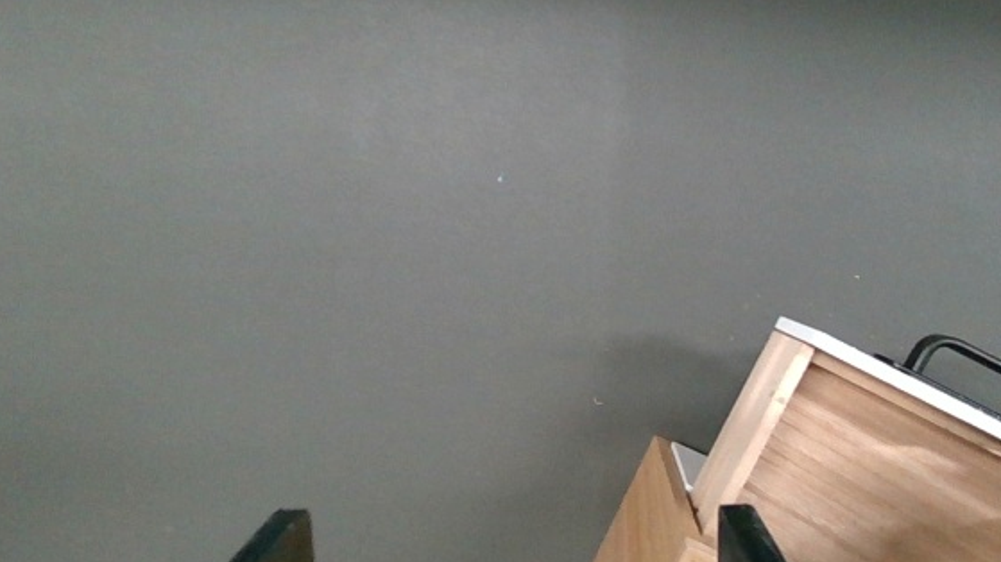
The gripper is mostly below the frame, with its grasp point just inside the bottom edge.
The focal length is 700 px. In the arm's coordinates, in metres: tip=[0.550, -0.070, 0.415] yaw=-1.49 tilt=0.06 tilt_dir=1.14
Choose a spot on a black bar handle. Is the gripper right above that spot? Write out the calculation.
Black bar handle: at (917, 362)
Where the gripper would land: (578, 334)
Gap right in the image: about 0.214 m
Gap up in the image: about -0.002 m
Image right, in the arm's axes = (cos(yaw), sin(yaw)) = (cos(-1.49), sin(-1.49)) = (0.081, -0.997)
Image up, in the arm's axes = (-sin(yaw), cos(yaw)) = (0.997, 0.081)
Move = gap right * image right + gap up * image up = 0.214 * (0.081, -0.997) + (-0.002) * (0.997, 0.081) = (0.015, -0.214) m
Goal = tip + move = (0.550, -0.070) + (0.015, -0.214) = (0.565, -0.284) m
Distance to move = sqrt(0.015^2 + (-0.214)^2) = 0.215 m
Lined up (within 0.02 m)? 0.215 >= 0.02, so no
